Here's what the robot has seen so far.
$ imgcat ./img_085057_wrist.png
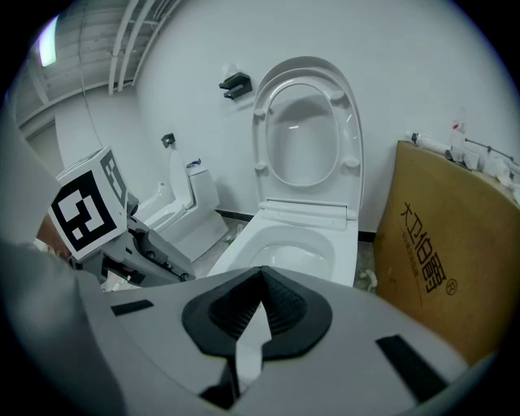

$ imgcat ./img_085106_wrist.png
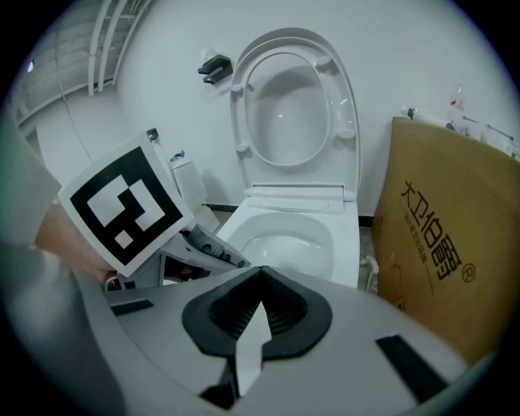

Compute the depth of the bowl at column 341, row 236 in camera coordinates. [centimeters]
~23.9 cm.

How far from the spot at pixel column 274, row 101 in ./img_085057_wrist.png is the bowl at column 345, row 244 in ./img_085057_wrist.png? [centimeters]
~53.1 cm.

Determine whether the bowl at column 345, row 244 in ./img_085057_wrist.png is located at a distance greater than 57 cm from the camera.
No.

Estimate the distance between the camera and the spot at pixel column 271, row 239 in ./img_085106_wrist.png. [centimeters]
~44.1 cm.

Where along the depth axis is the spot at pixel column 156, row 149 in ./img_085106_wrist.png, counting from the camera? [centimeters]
~67.2 cm.

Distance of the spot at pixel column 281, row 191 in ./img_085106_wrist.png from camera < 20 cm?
No.

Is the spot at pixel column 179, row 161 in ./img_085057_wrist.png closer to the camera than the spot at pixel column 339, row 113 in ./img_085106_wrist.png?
No.

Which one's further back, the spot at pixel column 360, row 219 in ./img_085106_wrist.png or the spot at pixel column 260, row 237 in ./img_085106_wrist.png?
The spot at pixel column 360, row 219 in ./img_085106_wrist.png.

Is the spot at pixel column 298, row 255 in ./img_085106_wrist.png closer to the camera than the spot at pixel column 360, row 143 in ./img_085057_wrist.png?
No.

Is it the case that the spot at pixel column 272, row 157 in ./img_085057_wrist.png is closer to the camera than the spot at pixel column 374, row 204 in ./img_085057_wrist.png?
Yes.

